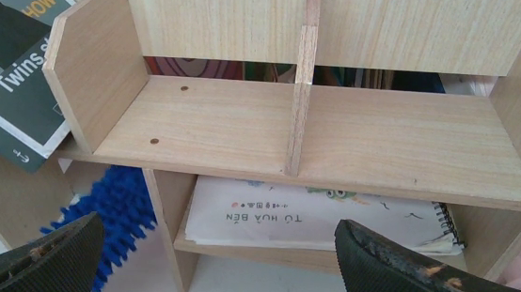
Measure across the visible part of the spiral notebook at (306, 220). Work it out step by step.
True size ≈ 28.7 cm
Edge pixels: (190, 208), (457, 236)
Apparent size = sqrt((457 - 190)^2 + (236 - 208)^2) = 268 px
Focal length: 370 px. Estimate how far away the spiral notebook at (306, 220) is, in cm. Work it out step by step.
Depth = focal length * true size / apparent size = 370 * 28.7 / 268 = 39.6 cm
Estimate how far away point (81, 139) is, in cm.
33.2
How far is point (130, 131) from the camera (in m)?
0.365
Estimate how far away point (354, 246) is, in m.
0.130
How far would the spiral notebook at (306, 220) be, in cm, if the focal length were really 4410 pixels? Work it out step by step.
Depth = focal length * true size / apparent size = 4410 * 28.7 / 268 = 472.3 cm
